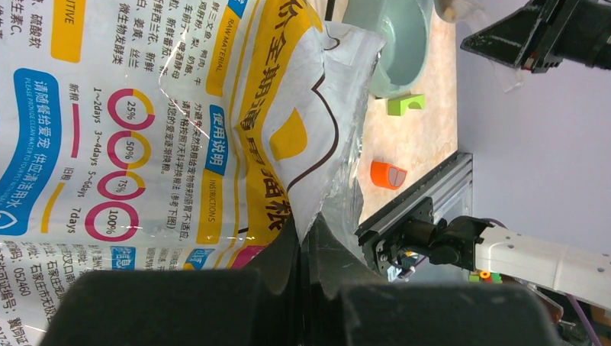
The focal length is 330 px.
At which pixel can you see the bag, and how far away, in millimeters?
(130, 105), 222 millimeters

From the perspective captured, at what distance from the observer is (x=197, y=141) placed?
0.796 feet

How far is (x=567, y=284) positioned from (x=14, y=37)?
0.623 meters

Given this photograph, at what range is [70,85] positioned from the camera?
20.8cm

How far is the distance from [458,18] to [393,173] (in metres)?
0.238

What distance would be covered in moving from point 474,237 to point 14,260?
1.804 feet

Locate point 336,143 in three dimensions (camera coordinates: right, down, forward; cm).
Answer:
(1.2, -1.1, 12.6)

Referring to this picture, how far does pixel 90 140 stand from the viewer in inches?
8.56

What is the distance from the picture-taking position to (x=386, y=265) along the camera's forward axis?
619 millimetres

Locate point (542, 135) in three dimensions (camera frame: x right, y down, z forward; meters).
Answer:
(0.501, -0.079, 0.687)

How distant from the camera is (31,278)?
182mm

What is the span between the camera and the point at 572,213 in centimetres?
70.5

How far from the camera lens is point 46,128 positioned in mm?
207

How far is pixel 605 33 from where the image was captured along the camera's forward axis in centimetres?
32.2

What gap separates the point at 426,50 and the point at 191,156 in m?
0.420

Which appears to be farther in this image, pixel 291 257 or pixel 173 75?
pixel 173 75

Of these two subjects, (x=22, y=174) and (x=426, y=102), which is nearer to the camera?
(x=22, y=174)

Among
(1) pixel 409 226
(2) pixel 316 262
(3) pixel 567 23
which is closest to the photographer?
(2) pixel 316 262
